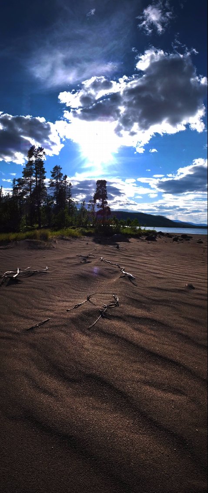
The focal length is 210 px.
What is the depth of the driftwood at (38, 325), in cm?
225.6
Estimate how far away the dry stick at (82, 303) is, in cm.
276.4
